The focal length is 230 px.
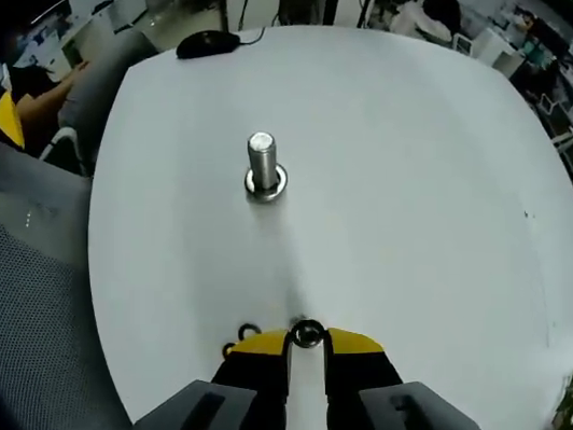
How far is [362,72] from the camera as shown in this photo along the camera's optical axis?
0.910 feet

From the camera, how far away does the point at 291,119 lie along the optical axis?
0.232 metres

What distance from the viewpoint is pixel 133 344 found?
0.145m

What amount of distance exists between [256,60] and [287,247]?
276 mm

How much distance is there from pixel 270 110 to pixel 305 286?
0.188m

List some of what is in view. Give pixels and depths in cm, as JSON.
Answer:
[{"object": "threaded stud", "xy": [262, 164], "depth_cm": 15.3}, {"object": "small dark washer", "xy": [308, 333], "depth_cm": 11.5}]

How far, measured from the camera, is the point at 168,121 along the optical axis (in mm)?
233

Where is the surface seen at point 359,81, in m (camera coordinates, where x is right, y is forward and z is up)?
(0.098, 0.268, 0.189)

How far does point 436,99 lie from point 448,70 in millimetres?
184

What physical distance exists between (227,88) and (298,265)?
9.09 inches

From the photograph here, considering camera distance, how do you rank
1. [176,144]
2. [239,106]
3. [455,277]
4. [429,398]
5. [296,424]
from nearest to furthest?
[429,398], [296,424], [455,277], [176,144], [239,106]

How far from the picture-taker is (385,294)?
0.169m

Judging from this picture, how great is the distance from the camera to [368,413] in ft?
0.135

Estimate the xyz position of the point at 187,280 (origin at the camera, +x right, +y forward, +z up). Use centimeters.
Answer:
(-8.1, 16.9, -5.3)

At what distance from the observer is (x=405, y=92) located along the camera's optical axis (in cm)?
26.8

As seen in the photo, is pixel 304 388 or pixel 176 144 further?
pixel 176 144

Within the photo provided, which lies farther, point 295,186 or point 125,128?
point 125,128

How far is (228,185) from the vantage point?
0.659 feet
